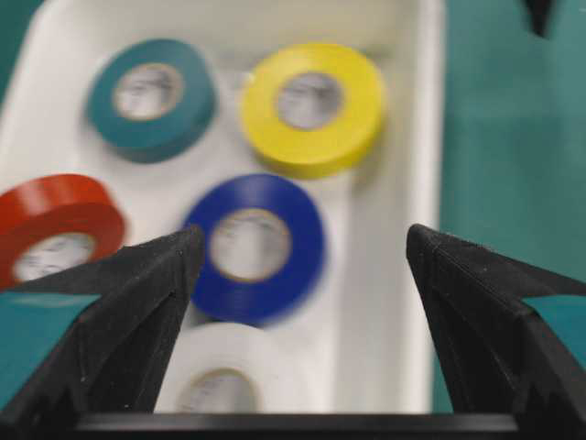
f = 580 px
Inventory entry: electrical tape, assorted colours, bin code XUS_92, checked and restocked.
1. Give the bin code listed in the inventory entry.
XUS_92
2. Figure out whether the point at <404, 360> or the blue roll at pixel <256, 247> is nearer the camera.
The point at <404, 360>
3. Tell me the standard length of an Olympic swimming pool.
50 metres
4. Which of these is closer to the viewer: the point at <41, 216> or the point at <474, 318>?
The point at <474, 318>
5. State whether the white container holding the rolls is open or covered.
Open
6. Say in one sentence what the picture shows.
The picture shows a gripper's view of colourful tape-like rolls lying in a white container.
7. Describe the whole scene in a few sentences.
A white, open container sits on a teal surface and holds several tape-like rolls in red, teal, yellow, blue and white. Two black gripper fingers reach in from the lower left and lower right. The view looks down into the container and is slightly blurry.
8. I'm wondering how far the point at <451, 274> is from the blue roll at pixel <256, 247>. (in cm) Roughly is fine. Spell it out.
Eighteen centimetres
